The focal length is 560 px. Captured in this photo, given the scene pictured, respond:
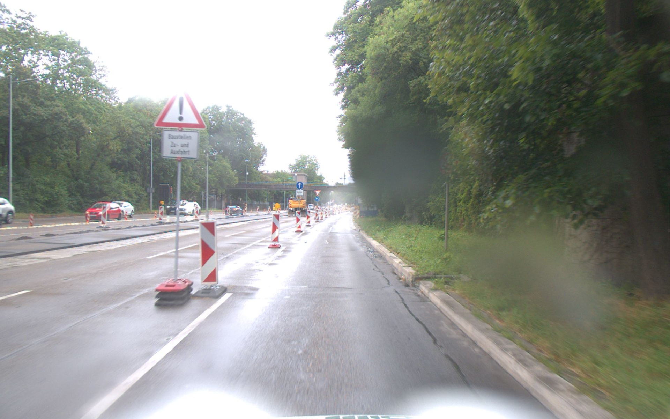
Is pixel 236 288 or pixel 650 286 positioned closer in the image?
pixel 650 286

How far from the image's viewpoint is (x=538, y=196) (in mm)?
7441

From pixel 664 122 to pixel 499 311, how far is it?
3.75 m

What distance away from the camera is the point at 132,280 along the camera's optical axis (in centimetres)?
1143

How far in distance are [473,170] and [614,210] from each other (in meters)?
2.63

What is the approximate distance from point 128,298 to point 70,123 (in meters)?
41.8

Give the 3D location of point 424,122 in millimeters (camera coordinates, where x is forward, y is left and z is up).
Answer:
(31482, -4700, 4447)

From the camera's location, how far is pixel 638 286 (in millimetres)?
8095

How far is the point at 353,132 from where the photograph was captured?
33.2 metres

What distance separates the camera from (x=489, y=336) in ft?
20.8

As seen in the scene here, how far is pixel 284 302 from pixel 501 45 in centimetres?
502

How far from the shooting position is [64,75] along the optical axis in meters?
47.7

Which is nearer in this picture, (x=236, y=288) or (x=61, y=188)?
(x=236, y=288)

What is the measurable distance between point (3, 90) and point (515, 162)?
153 feet

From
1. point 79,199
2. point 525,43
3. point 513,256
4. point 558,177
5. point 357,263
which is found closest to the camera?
point 525,43

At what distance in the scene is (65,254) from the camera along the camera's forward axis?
56.3 feet

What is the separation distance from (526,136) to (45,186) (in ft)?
162

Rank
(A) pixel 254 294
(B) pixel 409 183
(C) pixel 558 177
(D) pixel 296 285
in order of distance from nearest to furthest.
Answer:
1. (C) pixel 558 177
2. (A) pixel 254 294
3. (D) pixel 296 285
4. (B) pixel 409 183

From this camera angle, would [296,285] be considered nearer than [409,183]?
Yes

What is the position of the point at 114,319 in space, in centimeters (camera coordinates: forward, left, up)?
(751, 301, -144)

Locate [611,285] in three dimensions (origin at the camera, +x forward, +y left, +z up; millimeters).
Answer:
(8581, -4121, -1150)

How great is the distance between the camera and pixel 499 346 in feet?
19.8

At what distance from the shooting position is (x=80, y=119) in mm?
45997
